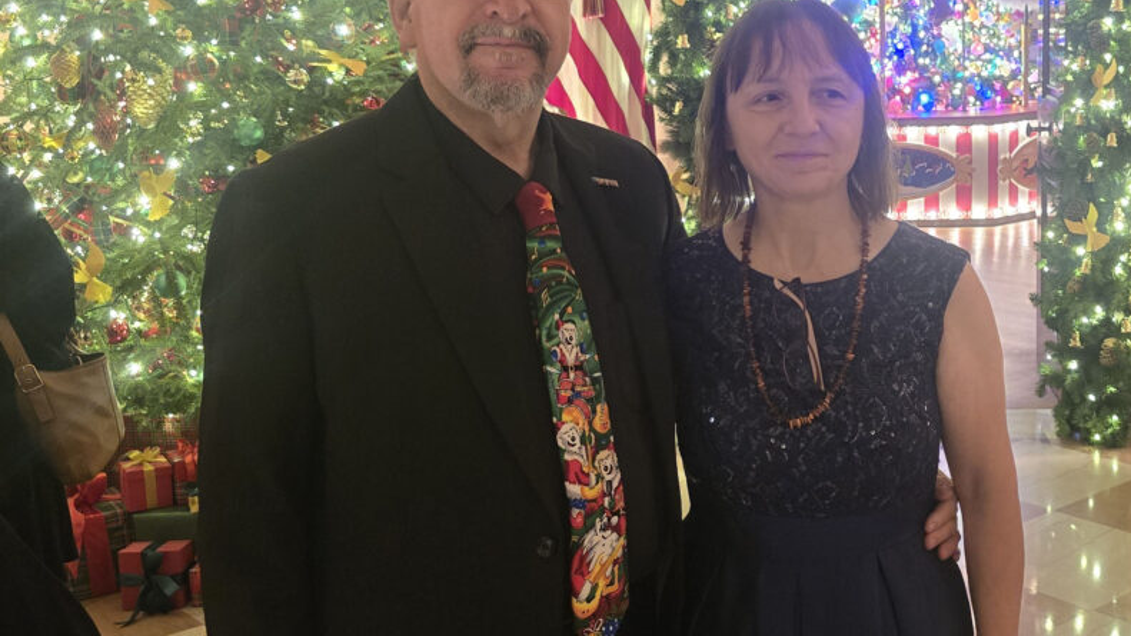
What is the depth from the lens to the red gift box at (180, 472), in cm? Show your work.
Edges: (182, 439), (182, 505)
Real span across the view: about 26.5 cm
Span in the image = 505 - 439 = 66 px
Focal length: about 1010 px
Depth = focal length * real span / span in the image = 1010 * 26.5 / 66 = 405.5 cm
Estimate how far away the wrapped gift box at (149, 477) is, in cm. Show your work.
Edges: (146, 449), (146, 511)
Real span across the view: about 24.5 cm
Span in the image = 511 - 449 = 62 px
Depth = focal length * real span / span in the image = 1010 * 24.5 / 62 = 399.1 cm
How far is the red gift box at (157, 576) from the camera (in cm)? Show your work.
Edges: (117, 561), (193, 561)
Real span across the view: about 28.5 cm
Span in the image = 193 - 117 = 76 px
Depth = focal length * real span / span in the image = 1010 * 28.5 / 76 = 378.8 cm
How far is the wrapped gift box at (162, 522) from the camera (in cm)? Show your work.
Edges: (128, 526), (197, 522)
Real span across the view: about 26.8 cm
Span in the image = sqrt((197 - 128)^2 + (526 - 522)^2) = 69 px
Depth = focal length * real span / span in the image = 1010 * 26.8 / 69 = 392.3 cm
